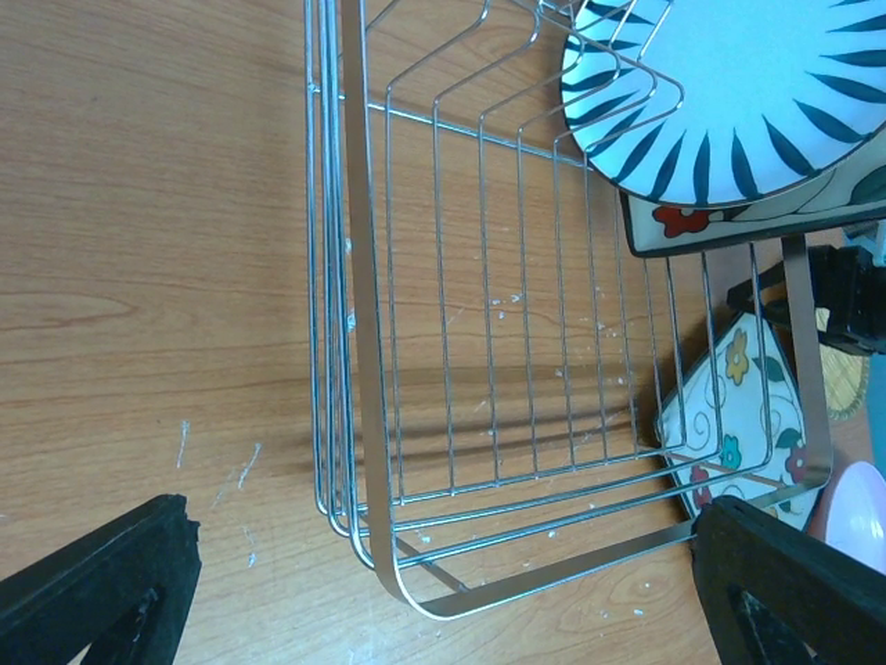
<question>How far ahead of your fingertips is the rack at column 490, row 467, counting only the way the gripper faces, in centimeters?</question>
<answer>Close to 18.6 cm.</answer>
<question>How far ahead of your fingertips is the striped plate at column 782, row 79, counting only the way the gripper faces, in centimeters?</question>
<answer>Close to 26.9 cm.</answer>
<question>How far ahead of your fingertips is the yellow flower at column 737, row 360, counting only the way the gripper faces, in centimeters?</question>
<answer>Close to 34.0 cm.</answer>
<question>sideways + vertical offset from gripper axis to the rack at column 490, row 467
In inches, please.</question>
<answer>In the gripper's frame, pointing the fingers straight at the rack at column 490, row 467 calls for a shift of 1.1 in to the right and 5.2 in down.</answer>
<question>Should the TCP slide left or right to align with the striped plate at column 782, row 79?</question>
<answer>My answer: right.</answer>
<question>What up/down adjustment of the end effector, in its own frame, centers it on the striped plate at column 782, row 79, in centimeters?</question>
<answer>The gripper's vertical error to the striped plate at column 782, row 79, expressed in its own frame, is 7.5 cm up.</answer>
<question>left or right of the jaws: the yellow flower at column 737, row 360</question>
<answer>It's right for the yellow flower at column 737, row 360.</answer>
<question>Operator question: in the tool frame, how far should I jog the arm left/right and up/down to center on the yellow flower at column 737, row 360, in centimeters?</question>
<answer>Go 25.0 cm to the right and 14.2 cm down.</answer>
